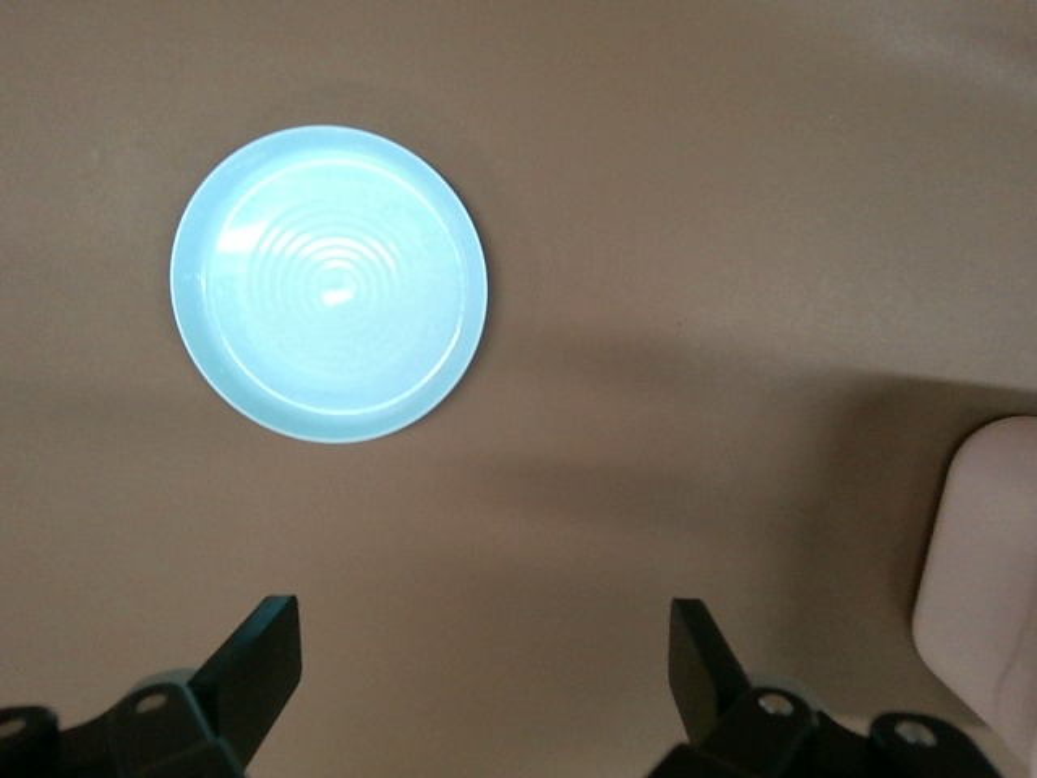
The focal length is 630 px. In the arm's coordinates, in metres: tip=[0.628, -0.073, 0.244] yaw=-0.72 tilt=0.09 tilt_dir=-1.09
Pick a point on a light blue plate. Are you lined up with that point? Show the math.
Light blue plate: at (329, 268)
Spot straight below the gripper: (477, 446)
Gap right in the image ≈ -0.087 m
Gap up in the image ≈ 0.116 m
Image right, in the arm's axes = (cos(yaw), sin(yaw)) = (cos(-0.72), sin(-0.72)) = (0.752, -0.659)
Image up, in the arm's axes = (-sin(yaw), cos(yaw)) = (0.659, 0.752)
Move = gap right × image right + gap up × image up = -0.087 × (0.752, -0.659) + 0.116 × (0.659, 0.752) = (0.011, 0.145) m
Target = tip + move = (0.628, -0.073) + (0.011, 0.145) = (0.639, 0.072) m
Length of the move = √(0.011² + 0.145²) = 0.145 m
Lined up (within 0.02 m)? 0.145 ≥ 0.02, so no
